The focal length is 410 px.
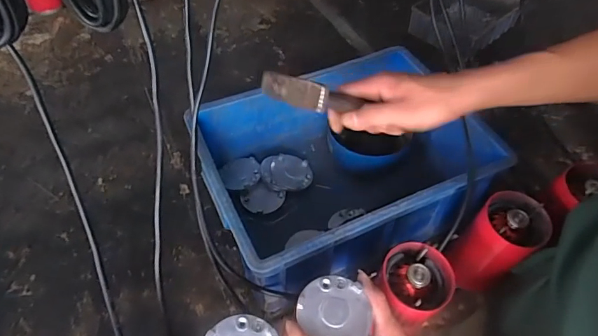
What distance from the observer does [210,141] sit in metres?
0.69

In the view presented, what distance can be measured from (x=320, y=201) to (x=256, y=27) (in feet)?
1.81

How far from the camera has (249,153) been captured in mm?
732

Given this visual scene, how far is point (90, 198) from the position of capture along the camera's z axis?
2.286 feet

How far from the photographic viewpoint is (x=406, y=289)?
462mm

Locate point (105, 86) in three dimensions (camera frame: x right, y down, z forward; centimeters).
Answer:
(-41.4, -17.3, 87.8)

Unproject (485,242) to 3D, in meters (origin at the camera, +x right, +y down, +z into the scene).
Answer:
(0.231, 0.093, 0.510)

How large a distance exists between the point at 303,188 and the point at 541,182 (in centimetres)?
43.1

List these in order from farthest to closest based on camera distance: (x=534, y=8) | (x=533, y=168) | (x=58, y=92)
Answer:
(x=534, y=8) > (x=58, y=92) > (x=533, y=168)

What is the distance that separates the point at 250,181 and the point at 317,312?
0.33 meters

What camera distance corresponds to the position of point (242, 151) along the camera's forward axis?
0.73 meters

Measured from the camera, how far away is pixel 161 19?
107.7cm

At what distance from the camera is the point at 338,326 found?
40.2 centimetres

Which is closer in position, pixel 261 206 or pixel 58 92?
pixel 261 206

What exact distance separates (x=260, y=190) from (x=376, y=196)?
0.20 meters

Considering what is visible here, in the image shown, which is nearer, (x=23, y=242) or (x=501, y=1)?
(x=23, y=242)

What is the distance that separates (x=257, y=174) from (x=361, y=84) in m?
0.32

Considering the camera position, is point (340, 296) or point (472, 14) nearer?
point (340, 296)

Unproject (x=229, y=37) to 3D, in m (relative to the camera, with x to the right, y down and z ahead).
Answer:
(-0.169, -0.320, 1.006)

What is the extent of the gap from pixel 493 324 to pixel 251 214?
0.37 m

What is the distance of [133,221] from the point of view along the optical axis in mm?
672

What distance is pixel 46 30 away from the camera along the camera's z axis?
3.261ft

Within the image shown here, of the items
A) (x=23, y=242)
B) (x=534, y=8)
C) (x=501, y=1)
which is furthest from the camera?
(x=534, y=8)
